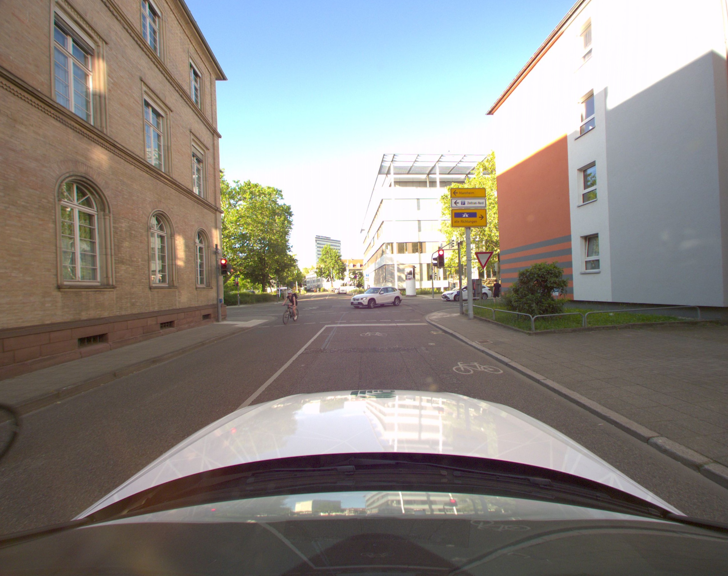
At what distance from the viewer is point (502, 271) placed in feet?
55.9

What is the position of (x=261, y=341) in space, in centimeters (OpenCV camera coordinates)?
(-339, 172, 855)

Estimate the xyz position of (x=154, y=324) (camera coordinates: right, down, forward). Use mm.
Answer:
(-7415, 1303, 9428)

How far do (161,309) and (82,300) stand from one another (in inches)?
122

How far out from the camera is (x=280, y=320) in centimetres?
1492

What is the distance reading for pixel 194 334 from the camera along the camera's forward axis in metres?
9.93

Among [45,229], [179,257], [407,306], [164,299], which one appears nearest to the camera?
[45,229]

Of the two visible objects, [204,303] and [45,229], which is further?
[204,303]

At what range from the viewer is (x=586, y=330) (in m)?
7.49

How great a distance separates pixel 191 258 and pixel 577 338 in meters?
14.3

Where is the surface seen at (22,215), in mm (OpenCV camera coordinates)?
(-7213, -1459, 5660)

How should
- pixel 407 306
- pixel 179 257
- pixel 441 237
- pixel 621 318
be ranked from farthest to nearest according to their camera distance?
pixel 441 237 → pixel 407 306 → pixel 179 257 → pixel 621 318

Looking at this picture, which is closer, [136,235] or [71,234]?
[71,234]

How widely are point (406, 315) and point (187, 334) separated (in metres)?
9.66

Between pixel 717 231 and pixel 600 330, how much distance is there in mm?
3962

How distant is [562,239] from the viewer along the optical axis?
12.3m

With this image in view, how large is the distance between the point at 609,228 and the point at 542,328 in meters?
5.70

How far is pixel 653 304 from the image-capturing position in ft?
29.4

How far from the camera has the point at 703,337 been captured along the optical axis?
593 centimetres

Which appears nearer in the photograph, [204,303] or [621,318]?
[621,318]

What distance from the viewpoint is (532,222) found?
558 inches

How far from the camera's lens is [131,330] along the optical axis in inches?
330

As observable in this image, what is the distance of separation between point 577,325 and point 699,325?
3035mm
